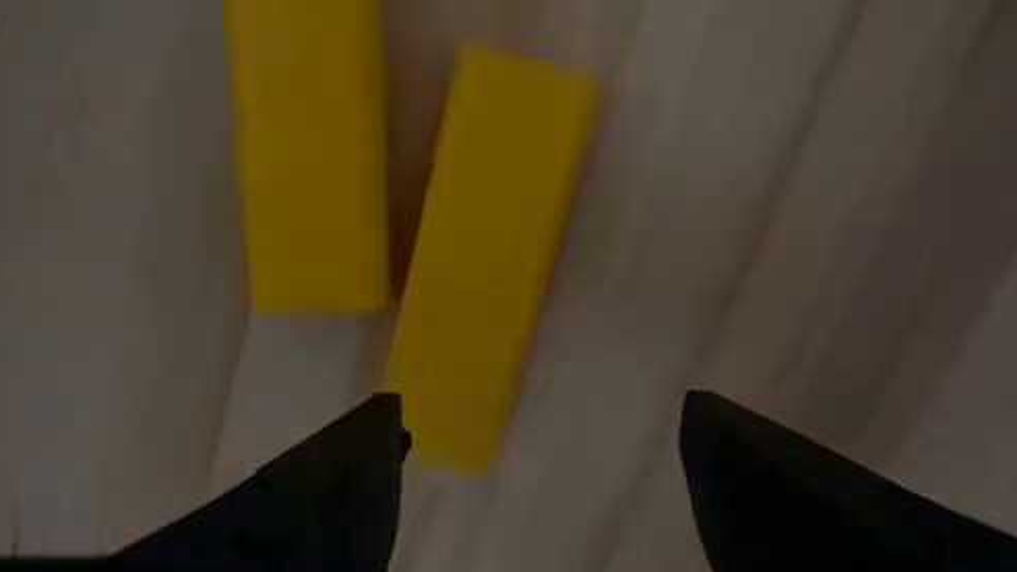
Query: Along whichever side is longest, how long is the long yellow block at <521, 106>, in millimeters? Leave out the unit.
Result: 73
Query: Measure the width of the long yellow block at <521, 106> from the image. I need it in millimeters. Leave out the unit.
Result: 24
